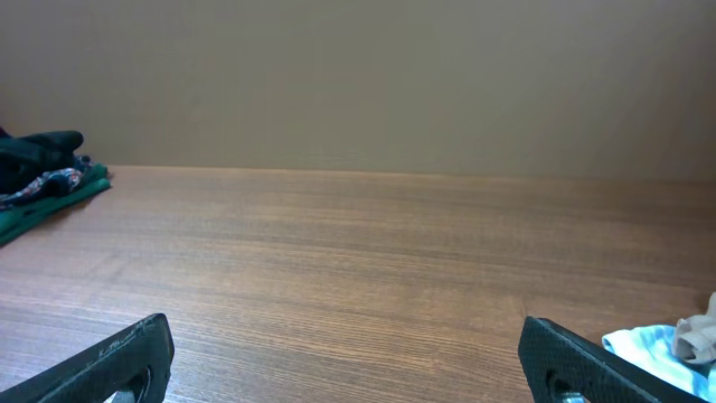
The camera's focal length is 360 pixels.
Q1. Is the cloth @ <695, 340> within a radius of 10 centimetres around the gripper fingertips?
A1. no

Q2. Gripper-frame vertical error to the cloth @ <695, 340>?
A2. The TCP, moving up or down in gripper coordinates to center on the cloth @ <695, 340>, needs to go 13.3 centimetres down.

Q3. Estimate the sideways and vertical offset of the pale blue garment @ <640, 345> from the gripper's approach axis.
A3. It's 21.9 centimetres right and 14.4 centimetres down in the gripper's frame.

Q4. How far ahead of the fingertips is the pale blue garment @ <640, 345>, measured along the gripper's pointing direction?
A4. Still 13.4 centimetres.

